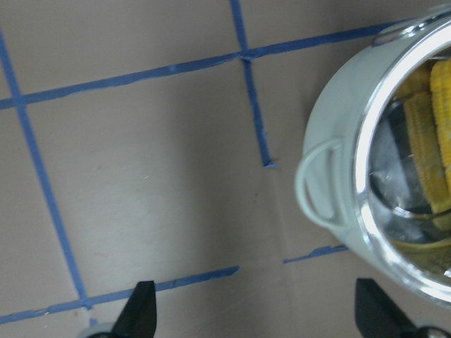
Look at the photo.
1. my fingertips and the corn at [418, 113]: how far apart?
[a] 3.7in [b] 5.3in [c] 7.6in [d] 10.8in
d
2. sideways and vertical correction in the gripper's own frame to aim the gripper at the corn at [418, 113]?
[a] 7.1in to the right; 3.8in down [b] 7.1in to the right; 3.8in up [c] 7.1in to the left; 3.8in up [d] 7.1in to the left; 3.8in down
b
